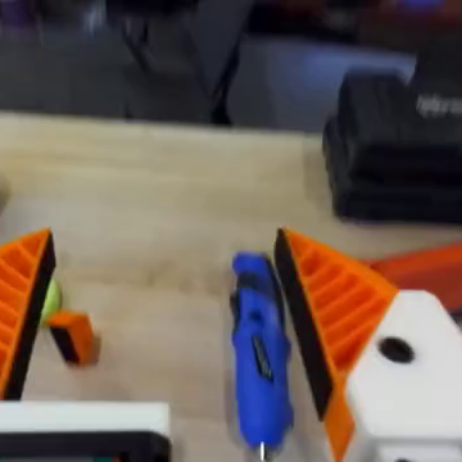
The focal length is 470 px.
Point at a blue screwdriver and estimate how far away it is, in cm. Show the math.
Position in the image: (258, 335)
Edges: (236, 358), (289, 355)
Size in pixels = √((289 - 236)² + (358 - 355)²) = 53 px
True size ≈ 5.1 cm
Depth = focal length · true size / size in pixels = 470 · 5.1 / 53 = 45.2 cm
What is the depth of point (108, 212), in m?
0.61
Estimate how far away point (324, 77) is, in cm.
147.1
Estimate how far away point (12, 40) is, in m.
2.89
